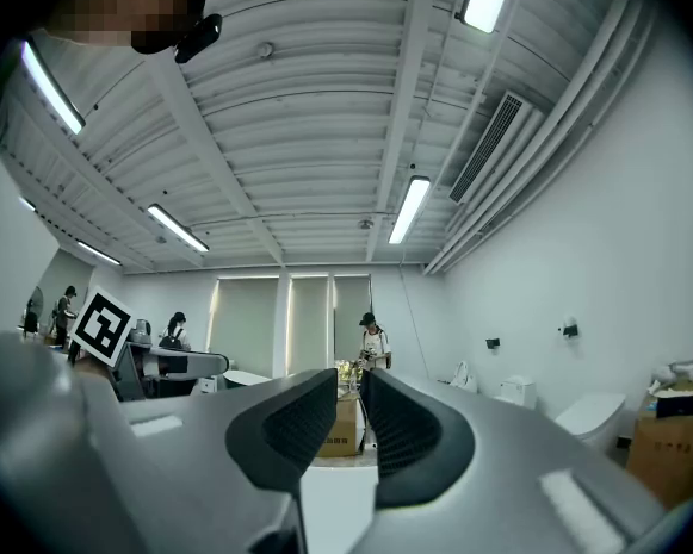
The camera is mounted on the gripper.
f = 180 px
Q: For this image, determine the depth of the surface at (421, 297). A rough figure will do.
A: 341cm
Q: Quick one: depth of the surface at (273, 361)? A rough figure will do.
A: 307cm
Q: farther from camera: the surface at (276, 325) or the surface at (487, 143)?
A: the surface at (276, 325)
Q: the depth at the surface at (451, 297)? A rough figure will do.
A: 321cm
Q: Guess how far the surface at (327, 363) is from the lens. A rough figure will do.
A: 311cm
